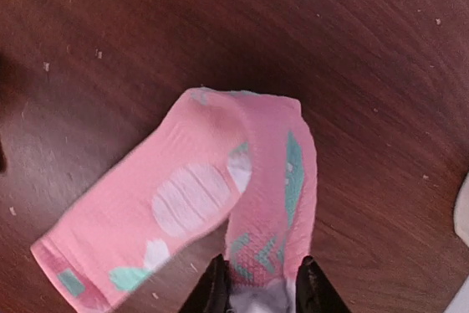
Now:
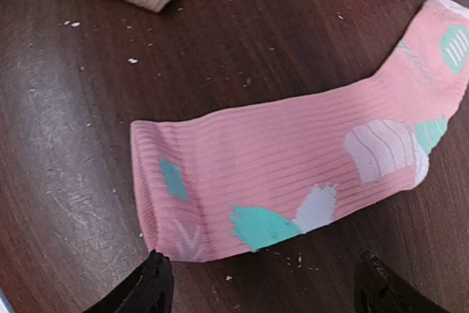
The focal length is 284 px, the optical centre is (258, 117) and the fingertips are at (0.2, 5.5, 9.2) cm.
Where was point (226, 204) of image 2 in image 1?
[104, 273]
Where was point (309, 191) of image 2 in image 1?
[145, 245]
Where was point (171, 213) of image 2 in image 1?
[81, 305]
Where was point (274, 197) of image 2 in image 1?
[125, 257]
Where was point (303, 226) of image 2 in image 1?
[150, 266]
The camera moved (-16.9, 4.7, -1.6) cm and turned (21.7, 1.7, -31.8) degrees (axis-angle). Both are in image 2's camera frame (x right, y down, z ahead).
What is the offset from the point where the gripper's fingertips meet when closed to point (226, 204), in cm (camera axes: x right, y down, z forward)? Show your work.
Same point in image 1: (104, 273)
Lens distortion: too large to triangulate
Depth ≈ 14.0 cm
Right of the camera ≈ -1.6 cm
Down from the camera ≈ 4.5 cm
Offset = (right, down, depth) - fingertips = (-1.6, 4.5, 14.0) - (0.2, 5.5, 9.2) = (-1.8, -1.0, 4.8) cm
If I closed now, would that point be between the fingertips? no
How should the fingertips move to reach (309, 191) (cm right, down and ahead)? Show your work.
Same point in image 1: (145, 245)
Lens distortion: too large to triangulate
Depth ≈ 15.6 cm
Right of the camera ≈ 2.9 cm
Down from the camera ≈ 4.2 cm
Offset = (right, down, depth) - fingertips = (2.9, 4.2, 15.6) - (0.2, 5.5, 9.2) = (2.7, -1.3, 6.4) cm
If I closed now, would that point be between the fingertips? no
